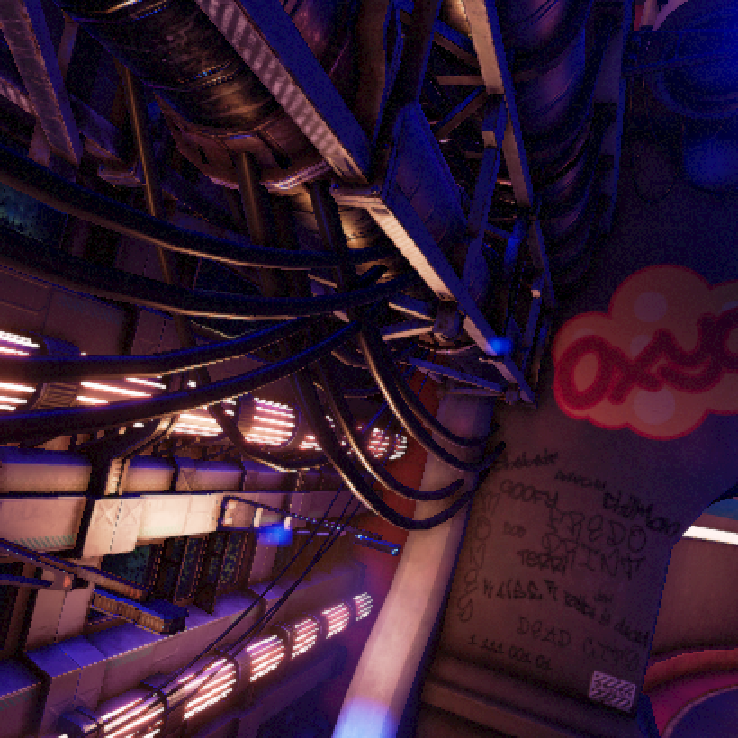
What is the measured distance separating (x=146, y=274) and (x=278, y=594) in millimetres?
7244

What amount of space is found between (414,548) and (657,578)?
5.40m

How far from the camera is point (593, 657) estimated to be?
12.0 meters

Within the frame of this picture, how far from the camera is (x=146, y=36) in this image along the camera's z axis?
9.98 ft

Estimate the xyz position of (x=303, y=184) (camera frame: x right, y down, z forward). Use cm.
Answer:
(-45, -126, 423)

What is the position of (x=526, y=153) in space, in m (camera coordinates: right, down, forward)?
(2.04, -2.72, 7.60)

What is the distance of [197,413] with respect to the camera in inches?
319

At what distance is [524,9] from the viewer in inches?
227

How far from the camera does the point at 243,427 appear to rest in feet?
29.6

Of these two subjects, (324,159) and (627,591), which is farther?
(627,591)

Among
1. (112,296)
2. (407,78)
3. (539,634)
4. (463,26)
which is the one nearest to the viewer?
(112,296)

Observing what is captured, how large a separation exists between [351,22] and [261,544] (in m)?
10.4

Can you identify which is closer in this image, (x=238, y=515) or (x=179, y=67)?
(x=179, y=67)

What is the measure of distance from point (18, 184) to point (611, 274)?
13382mm

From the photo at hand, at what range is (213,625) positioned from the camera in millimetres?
10128

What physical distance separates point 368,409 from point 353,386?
97 centimetres

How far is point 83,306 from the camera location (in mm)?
6925

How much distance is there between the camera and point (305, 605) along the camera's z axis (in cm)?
1342

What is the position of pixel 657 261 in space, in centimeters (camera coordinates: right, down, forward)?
(671, -242, 1327)

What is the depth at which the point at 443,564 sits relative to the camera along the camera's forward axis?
11915mm

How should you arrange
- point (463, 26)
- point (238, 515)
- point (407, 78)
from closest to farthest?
point (407, 78) < point (463, 26) < point (238, 515)

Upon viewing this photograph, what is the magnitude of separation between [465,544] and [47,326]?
10.3m
